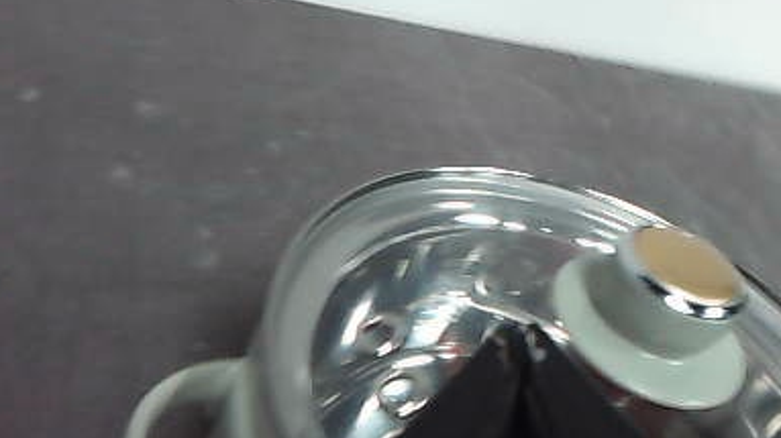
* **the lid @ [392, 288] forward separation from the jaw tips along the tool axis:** 20 cm
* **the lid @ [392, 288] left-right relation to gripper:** Left
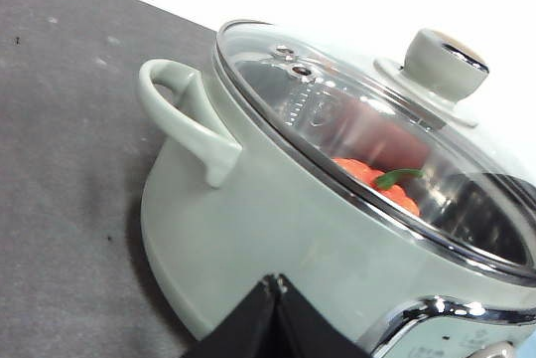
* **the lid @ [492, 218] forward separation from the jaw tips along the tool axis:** 18 cm
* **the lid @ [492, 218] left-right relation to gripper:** Right
